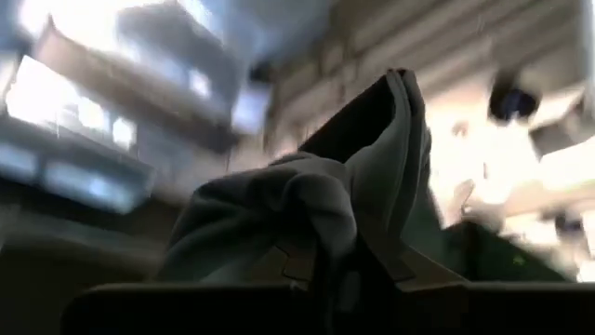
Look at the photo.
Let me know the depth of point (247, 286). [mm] about 36 mm
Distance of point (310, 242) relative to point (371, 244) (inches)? about 0.6 in
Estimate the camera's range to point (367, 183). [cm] about 10.1 cm
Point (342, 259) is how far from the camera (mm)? about 76 mm
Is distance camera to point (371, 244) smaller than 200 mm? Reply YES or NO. YES
